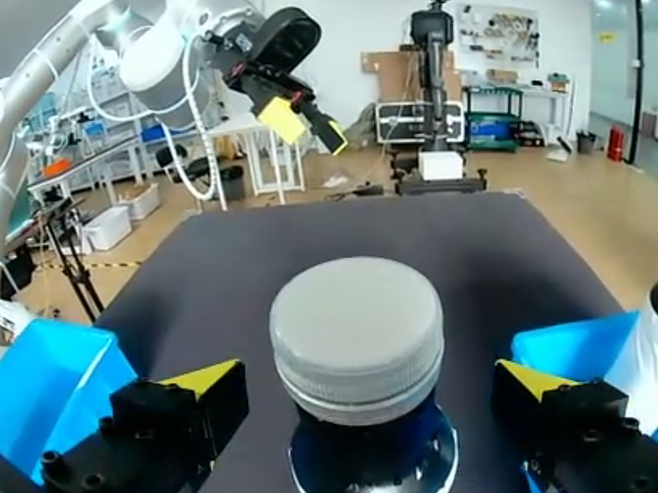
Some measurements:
Input: How much further away from here is the spot at 550,115 than the spot at 424,202?
Output: 2916 mm.
Input: When you look at this photo, can you tell me which of the two, the spot at 505,306 or the spot at 533,348, is positioned farther away from the camera that took it?
Output: The spot at 505,306.
Input: Tell me how far into the scene the spot at 562,437 sits, measured from the camera.
Output: 54 mm.
Input: What's the camera's distance to the spot at 534,33?
Output: 3065 mm.
Input: What's the depth to the spot at 431,24?
Output: 1876 mm.
Input: How far are the spot at 431,24 and the spot at 505,306 from each other?
Output: 2249 mm.
